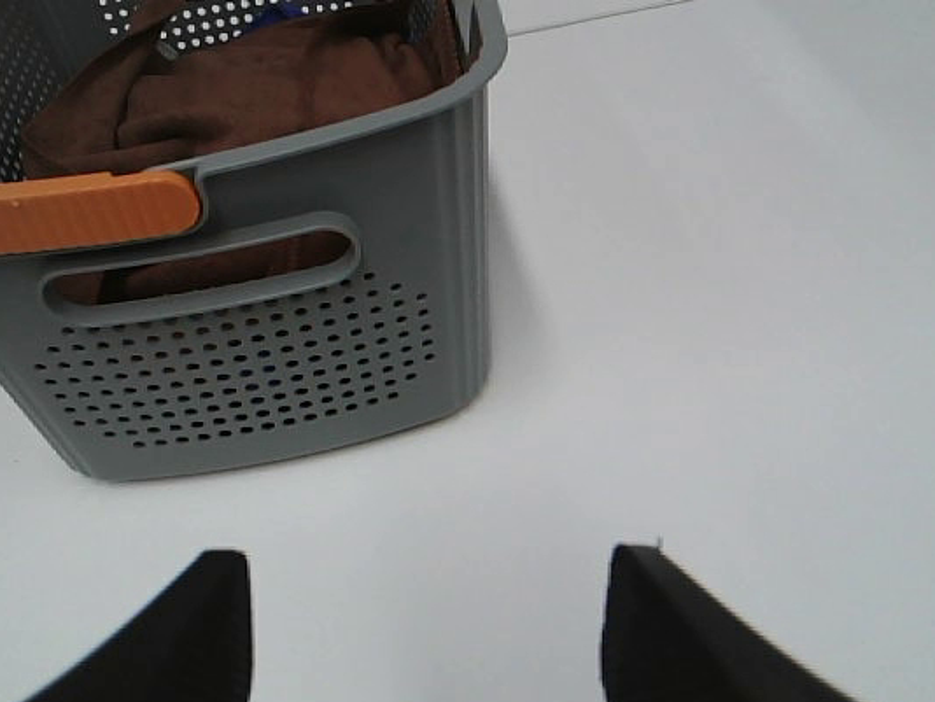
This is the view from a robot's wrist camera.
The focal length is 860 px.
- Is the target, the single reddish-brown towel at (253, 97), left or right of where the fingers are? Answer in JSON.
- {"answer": "left"}
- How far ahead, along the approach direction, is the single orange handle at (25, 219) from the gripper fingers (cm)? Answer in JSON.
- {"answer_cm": 19.3}
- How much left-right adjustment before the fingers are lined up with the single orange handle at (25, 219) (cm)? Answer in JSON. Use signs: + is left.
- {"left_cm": 13.1}
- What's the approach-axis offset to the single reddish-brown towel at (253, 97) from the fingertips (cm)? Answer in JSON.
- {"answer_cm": 36.1}
